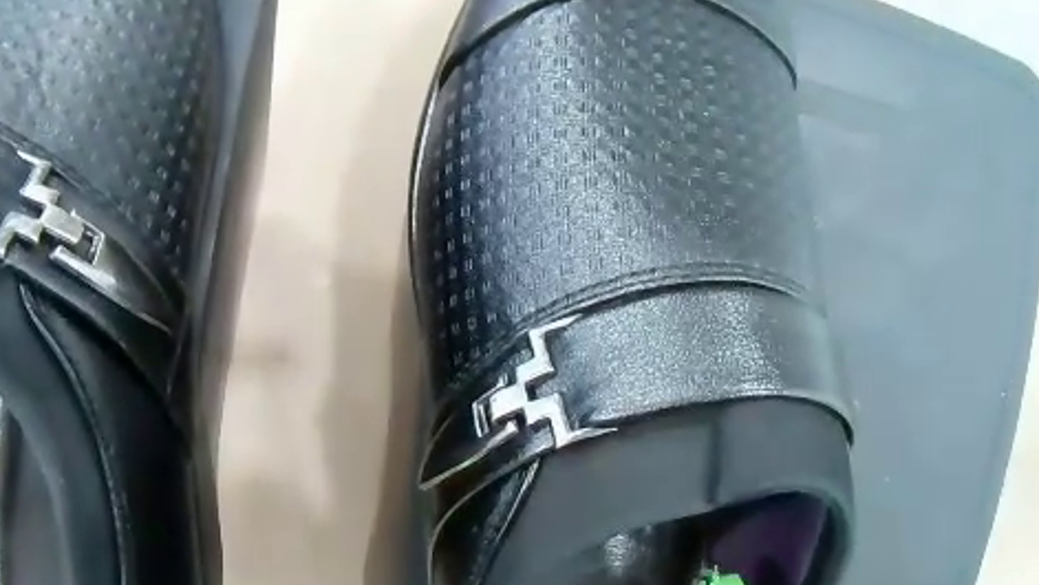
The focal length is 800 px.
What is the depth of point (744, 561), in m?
0.153
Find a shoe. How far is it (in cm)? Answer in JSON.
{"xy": [640, 427], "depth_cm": 13.1}
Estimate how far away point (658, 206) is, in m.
0.148
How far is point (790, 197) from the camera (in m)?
0.158
